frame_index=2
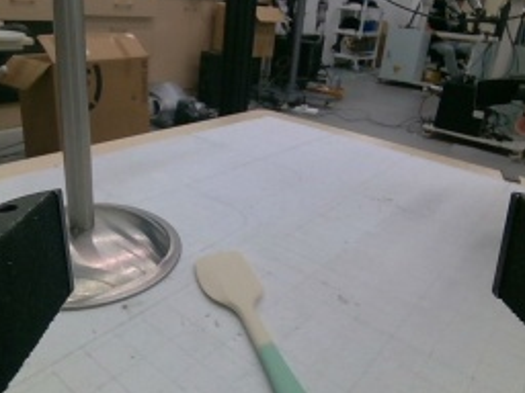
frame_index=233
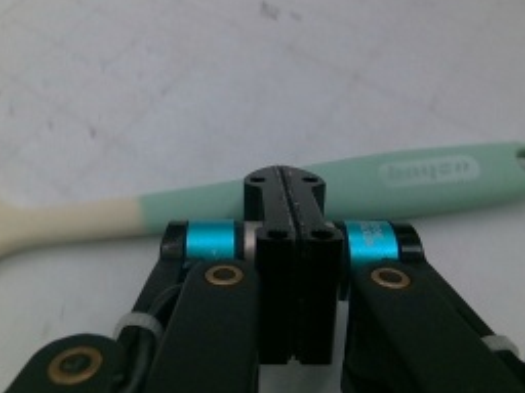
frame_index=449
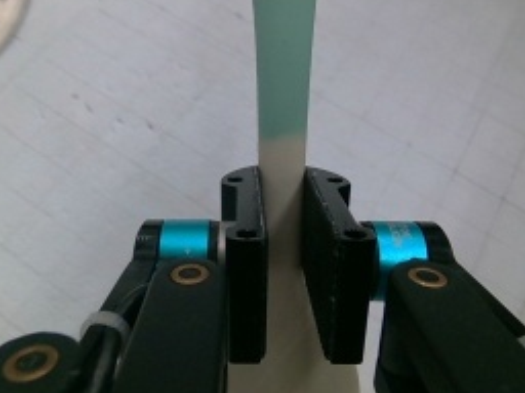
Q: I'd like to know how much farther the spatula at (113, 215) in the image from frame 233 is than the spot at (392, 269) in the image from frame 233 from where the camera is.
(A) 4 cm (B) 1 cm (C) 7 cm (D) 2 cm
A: A
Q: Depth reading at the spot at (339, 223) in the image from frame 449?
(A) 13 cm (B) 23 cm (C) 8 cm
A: C
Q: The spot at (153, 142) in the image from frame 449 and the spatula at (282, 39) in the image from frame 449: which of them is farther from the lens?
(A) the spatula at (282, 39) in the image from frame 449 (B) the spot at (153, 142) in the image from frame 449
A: B
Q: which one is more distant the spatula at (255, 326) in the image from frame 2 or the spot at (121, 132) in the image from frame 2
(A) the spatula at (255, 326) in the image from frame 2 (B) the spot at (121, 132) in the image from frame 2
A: B
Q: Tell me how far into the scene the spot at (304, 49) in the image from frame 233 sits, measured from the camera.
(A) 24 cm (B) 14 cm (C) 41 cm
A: B
